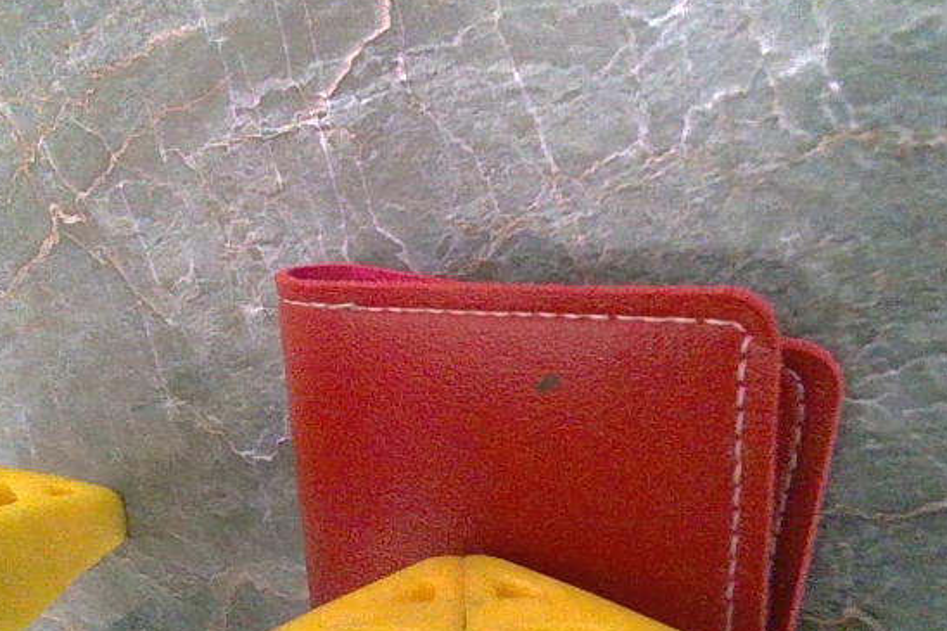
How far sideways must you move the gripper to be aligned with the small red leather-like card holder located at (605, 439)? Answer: 1.7 cm right
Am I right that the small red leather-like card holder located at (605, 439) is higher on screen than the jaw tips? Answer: yes
